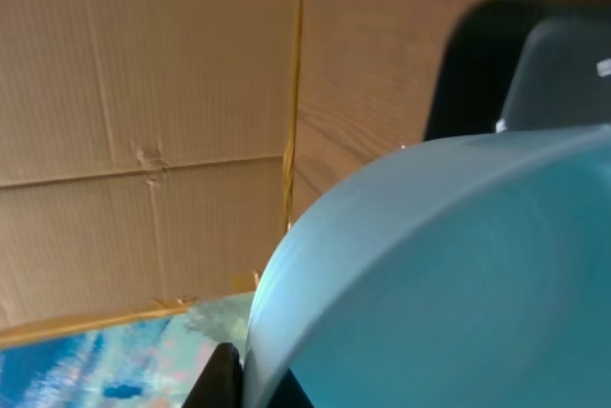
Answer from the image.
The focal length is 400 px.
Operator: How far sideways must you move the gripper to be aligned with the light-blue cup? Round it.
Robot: 0.08m to the right.
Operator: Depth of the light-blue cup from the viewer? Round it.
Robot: ~0.12m.
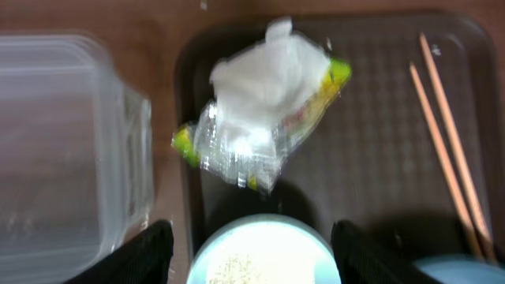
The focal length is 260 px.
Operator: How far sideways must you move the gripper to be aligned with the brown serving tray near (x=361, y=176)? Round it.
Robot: 0.10m to the right.
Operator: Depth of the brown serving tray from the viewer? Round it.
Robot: ~0.24m.
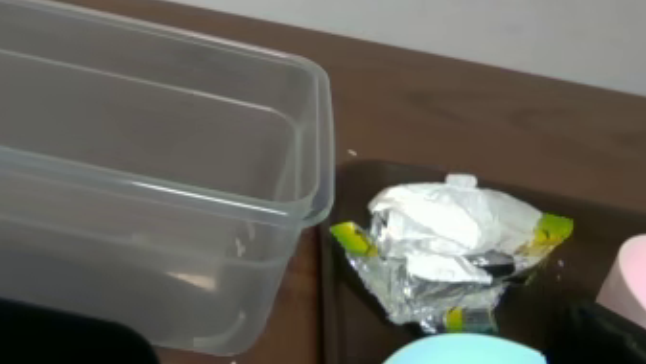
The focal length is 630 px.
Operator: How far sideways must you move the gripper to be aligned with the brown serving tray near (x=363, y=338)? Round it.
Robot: 0.05m to the right.
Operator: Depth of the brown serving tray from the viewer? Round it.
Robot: ~0.30m.
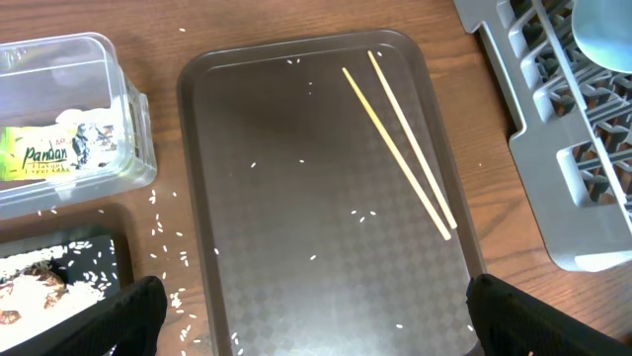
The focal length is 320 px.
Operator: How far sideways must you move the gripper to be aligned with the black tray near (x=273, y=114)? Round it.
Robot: 0.05m to the left.
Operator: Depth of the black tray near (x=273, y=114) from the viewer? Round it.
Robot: ~0.38m.
